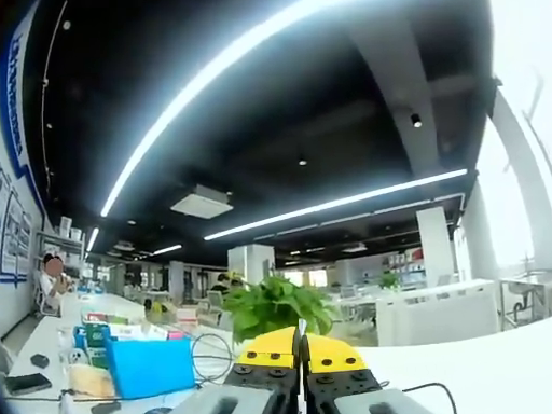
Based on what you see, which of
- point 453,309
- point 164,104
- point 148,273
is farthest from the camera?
point 148,273

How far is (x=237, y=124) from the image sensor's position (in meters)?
2.54

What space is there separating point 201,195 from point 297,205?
5.848ft

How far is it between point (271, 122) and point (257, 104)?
315 mm

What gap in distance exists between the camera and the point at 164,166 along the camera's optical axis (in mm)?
3214

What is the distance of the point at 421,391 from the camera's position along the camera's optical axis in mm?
294

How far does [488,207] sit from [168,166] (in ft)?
16.86

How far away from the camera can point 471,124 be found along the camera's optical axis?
2.02m

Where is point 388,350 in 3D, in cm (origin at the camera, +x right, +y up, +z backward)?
(38.5, -51.5, -62.5)

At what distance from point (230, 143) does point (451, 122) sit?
9.314 ft

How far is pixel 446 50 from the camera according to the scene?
1281mm

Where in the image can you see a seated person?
(53, 279)

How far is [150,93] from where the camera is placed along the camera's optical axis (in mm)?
1997

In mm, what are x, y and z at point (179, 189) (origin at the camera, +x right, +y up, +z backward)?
(-1721, 331, -3809)

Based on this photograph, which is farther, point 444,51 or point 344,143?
point 344,143

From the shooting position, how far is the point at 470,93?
5.290 feet

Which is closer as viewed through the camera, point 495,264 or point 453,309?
point 453,309

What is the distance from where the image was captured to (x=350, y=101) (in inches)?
84.87

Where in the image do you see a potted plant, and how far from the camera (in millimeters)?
(272, 306), 594 millimeters
